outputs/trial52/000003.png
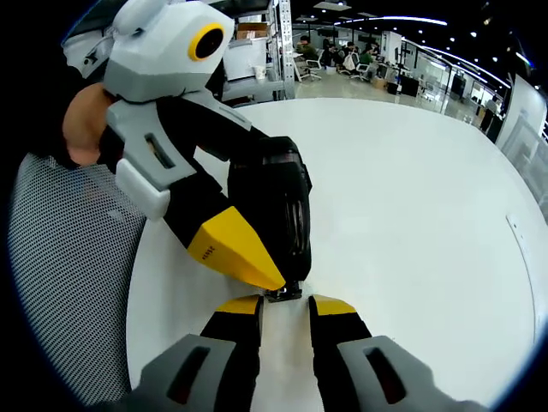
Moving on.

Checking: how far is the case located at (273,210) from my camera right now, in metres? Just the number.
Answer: 0.10
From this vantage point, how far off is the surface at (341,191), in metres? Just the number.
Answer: 0.19
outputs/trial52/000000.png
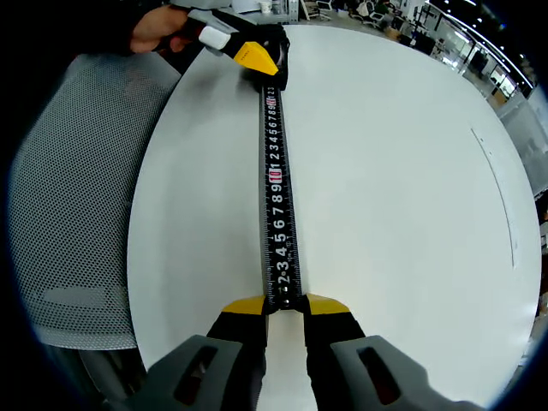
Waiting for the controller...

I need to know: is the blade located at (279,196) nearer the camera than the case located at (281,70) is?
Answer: yes
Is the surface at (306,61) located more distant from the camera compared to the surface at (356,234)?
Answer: yes
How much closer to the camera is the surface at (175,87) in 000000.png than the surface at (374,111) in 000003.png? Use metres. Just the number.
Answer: 0.10
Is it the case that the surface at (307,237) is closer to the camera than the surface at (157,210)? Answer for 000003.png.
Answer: no
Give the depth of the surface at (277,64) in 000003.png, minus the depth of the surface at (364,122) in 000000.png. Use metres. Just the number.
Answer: 0.88
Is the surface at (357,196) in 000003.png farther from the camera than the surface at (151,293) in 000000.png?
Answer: yes
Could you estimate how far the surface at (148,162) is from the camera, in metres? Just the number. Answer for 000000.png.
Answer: 0.17
